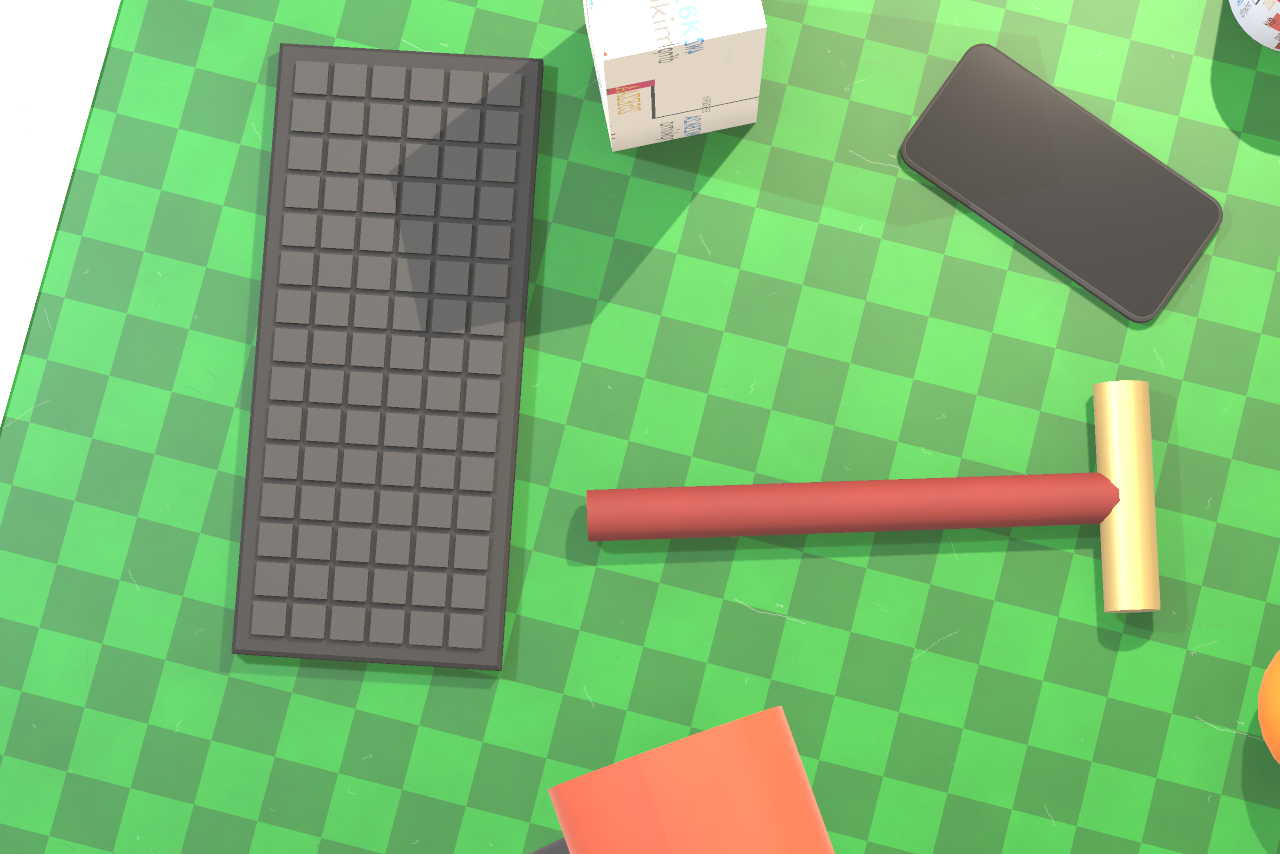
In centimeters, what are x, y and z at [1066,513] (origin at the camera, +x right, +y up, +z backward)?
(20.4, -4.1, -148.9)

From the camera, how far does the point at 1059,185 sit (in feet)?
4.997

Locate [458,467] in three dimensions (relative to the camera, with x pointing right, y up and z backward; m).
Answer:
(-0.088, -0.020, -1.504)

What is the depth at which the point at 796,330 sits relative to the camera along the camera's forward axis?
5.001 feet

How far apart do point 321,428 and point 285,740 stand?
15.2 centimetres

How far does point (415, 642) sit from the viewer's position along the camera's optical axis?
1.491m

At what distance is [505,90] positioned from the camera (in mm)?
1523

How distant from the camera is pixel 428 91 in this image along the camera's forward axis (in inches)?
59.99

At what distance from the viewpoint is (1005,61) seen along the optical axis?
60.27 inches

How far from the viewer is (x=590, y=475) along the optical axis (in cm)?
151.7

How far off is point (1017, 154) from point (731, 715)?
308 millimetres

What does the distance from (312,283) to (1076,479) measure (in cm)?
38.2

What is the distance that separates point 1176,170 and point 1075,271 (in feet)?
0.241

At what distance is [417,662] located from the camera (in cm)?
149.4
